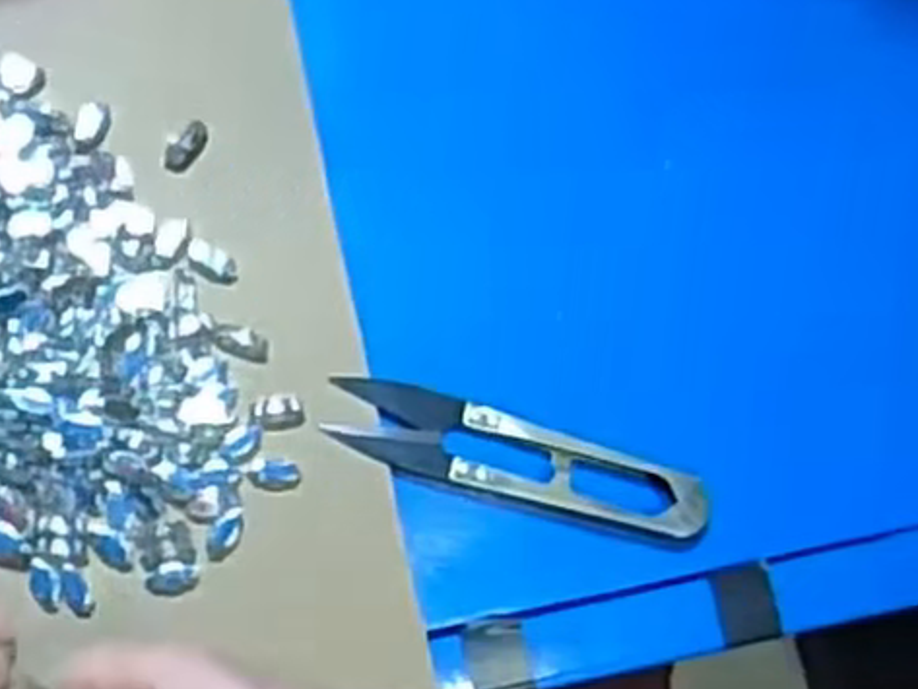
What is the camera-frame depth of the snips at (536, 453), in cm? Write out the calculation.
Opposite edges: (329, 426), (704, 533)
Actual size across the view ≈ 10.2 cm
Size in pixels = √((704 - 329)² + (533 - 426)²) = 390 px
Focal length ≈ 1400 px
Depth = focal length · actual size / size in pixels = 1400 · 10.2 / 390 = 36.6 cm
